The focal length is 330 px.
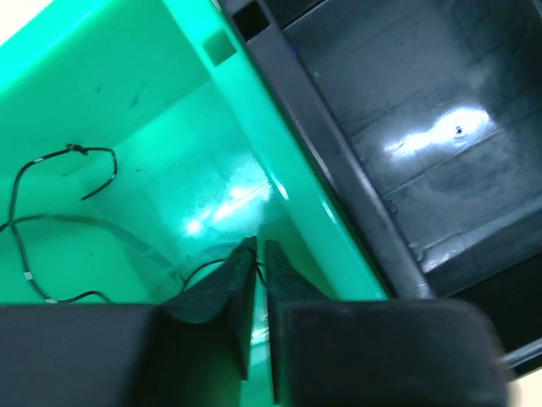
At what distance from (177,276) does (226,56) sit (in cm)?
12.2

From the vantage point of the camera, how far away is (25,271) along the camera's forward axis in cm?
12.5

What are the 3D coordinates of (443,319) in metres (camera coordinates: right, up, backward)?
(0.017, -0.011, -0.033)

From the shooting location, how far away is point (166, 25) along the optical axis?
10.2 cm

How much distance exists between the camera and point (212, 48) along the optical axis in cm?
8.1

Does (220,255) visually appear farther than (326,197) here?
Yes

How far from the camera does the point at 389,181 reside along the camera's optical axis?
15.0 centimetres

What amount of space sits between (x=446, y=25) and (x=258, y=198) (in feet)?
0.360

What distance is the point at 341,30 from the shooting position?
0.471ft

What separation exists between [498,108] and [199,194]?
13.9 cm

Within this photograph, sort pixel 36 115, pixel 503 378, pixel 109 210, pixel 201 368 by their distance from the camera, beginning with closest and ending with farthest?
pixel 503 378
pixel 201 368
pixel 36 115
pixel 109 210

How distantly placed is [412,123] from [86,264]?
160 millimetres

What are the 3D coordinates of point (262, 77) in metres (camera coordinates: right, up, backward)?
(-0.003, 0.032, -0.082)

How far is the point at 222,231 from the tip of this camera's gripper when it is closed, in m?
0.025

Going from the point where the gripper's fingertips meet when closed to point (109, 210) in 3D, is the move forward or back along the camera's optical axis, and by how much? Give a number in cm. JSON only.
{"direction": "forward", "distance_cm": 2.2}

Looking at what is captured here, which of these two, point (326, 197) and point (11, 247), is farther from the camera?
point (11, 247)

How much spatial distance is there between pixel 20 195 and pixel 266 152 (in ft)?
0.394

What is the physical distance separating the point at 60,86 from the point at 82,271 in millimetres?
82

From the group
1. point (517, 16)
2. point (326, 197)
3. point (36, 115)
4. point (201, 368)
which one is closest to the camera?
point (201, 368)

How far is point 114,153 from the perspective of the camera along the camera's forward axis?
0.167 metres

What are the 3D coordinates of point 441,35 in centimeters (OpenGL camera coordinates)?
(7.1, 7.3, -13.9)

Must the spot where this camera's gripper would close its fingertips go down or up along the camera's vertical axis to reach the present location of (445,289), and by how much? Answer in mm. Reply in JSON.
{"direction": "down", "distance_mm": 21}

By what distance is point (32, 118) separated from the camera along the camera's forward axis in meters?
0.111

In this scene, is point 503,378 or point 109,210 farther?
point 109,210

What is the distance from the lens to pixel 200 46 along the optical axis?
0.266 ft

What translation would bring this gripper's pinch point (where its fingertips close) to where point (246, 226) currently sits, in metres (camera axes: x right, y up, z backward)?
(-0.007, 0.007, -0.013)

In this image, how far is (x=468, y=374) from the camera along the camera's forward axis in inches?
1.16
